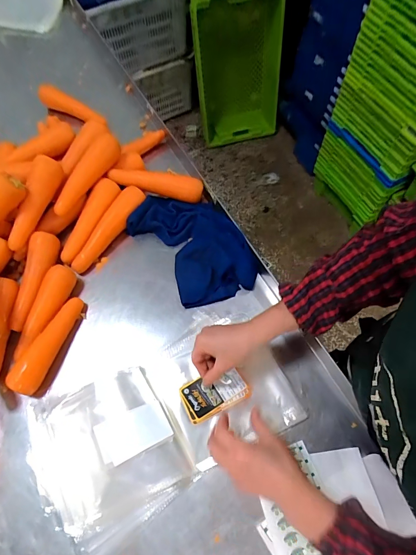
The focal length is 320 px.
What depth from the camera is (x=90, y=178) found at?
0.683 meters

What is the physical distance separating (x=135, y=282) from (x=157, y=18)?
2287 mm

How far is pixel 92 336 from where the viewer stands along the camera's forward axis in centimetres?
57.8

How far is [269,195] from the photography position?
216.2 cm

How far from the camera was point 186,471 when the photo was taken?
1.424ft

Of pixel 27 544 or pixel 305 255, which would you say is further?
pixel 305 255

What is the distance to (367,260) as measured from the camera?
15.35 inches

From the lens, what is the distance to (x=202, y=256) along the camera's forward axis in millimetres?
621

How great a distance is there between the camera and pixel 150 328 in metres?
0.566

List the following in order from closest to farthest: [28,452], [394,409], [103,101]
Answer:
1. [394,409]
2. [28,452]
3. [103,101]

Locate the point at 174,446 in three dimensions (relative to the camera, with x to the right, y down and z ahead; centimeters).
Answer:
(-5.2, 26.5, 45.0)

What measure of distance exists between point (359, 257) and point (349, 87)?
5.762 feet

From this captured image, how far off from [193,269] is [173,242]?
3.33 inches

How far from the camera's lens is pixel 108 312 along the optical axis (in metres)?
0.600

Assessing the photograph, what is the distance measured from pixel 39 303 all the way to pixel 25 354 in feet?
0.304

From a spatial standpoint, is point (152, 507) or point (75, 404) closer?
point (152, 507)

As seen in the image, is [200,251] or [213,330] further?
[200,251]

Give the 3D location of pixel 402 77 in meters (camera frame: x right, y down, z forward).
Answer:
(0.997, -0.971, 1.856)

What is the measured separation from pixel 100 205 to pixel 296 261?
1294mm

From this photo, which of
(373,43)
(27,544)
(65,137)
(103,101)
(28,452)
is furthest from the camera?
(373,43)

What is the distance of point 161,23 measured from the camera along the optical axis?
241.0cm

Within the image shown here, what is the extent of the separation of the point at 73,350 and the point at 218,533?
396 mm

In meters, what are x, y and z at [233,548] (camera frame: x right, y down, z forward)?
(0.039, 0.401, 0.394)
